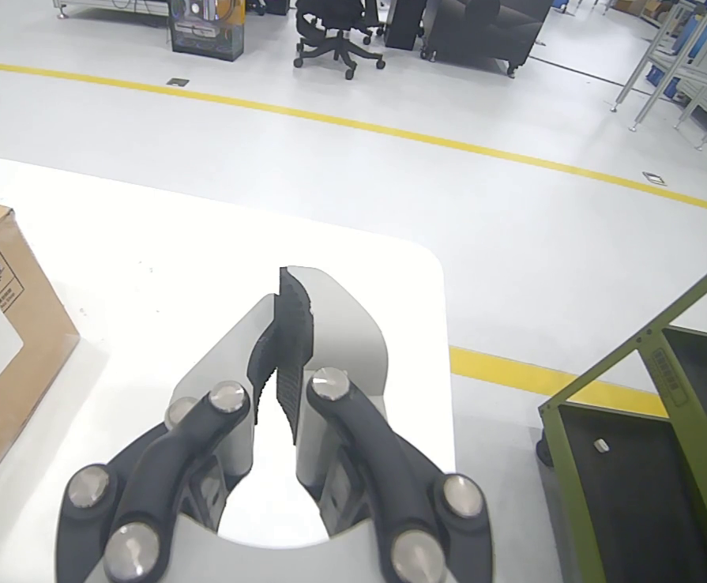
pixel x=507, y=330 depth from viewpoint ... 1.4 m
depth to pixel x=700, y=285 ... 0.7 m
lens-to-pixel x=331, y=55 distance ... 2.8 m
